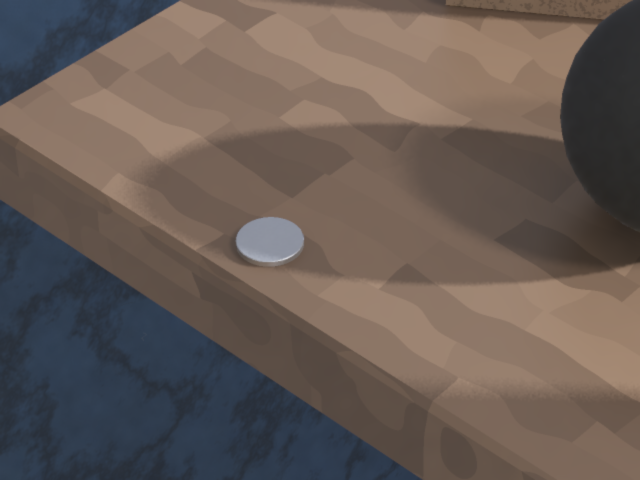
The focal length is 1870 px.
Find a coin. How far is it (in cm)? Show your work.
Pixel: (269, 241)
Edge pixels: (236, 242), (303, 242)
Size in the image = 303 − 236 = 67 px
True size ≈ 1.8 cm
Distance = focal length × true size / size in the image = 1870 × 1.8 / 67 = 50.2 cm
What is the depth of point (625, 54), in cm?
47.0
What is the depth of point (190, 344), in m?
1.185
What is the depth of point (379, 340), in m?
0.478
